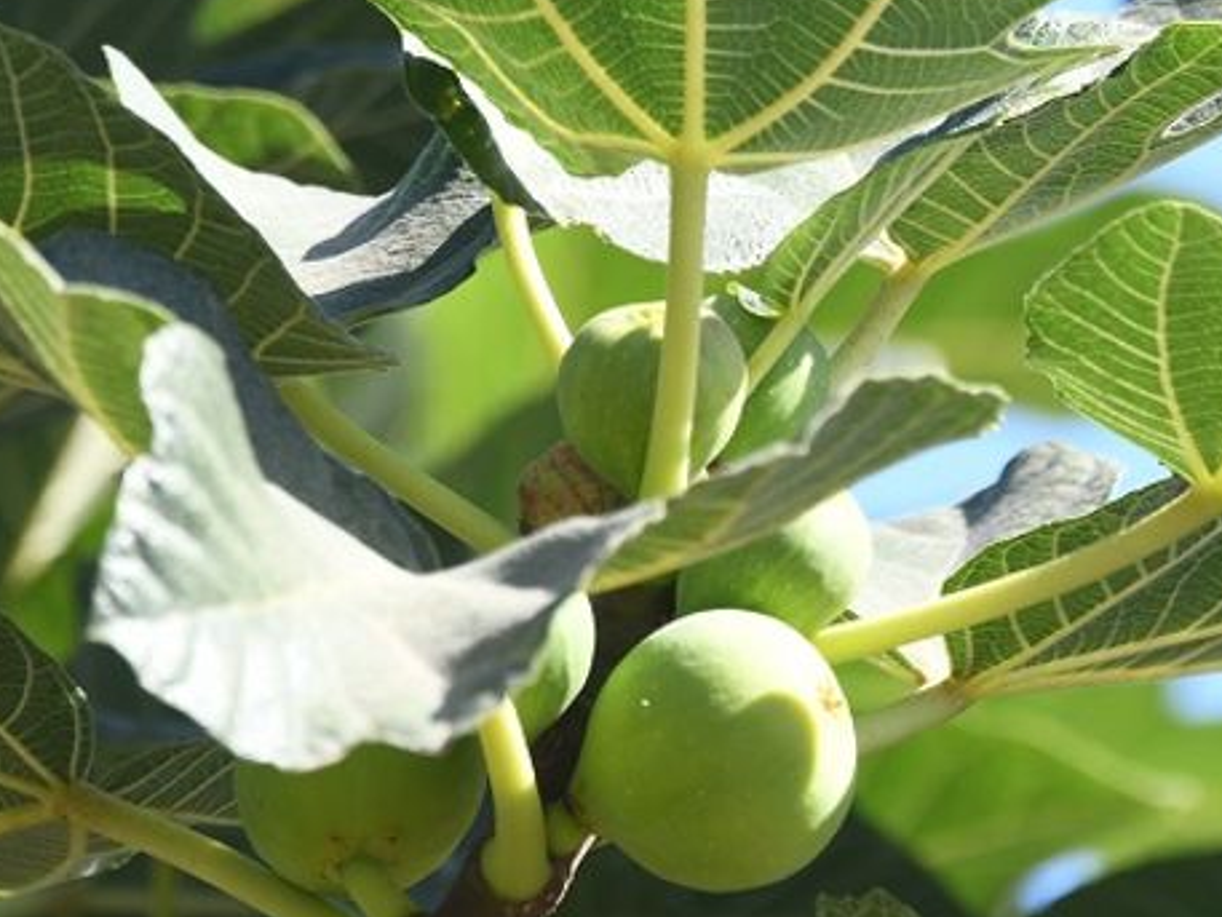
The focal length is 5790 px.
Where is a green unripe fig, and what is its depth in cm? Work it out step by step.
Pixel: (717, 752)
Edges: (616, 846), (822, 659)
Apparent size = √((822 - 616)² + (846 - 659)²) = 278 px
Real size ≈ 3.9 cm
Distance = focal length · real size / apparent size = 5790 · 3.9 / 278 = 81.2 cm
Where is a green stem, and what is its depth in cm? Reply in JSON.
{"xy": [1022, 584], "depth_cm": 87.3}
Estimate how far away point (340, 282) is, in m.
0.873
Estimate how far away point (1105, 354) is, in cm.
86.4
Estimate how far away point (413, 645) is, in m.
0.732
